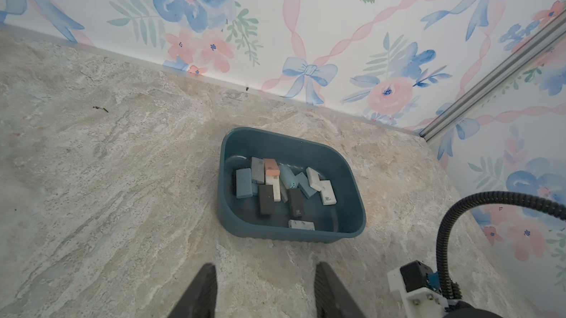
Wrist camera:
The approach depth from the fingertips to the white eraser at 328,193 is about 29.9 cm.
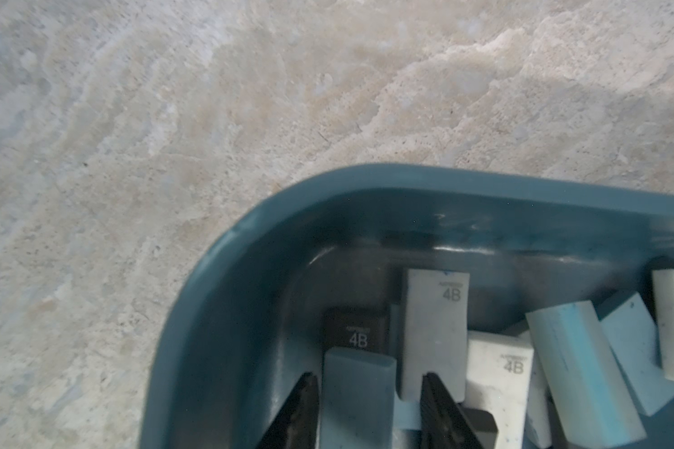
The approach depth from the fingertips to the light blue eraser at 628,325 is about 3.5 cm.
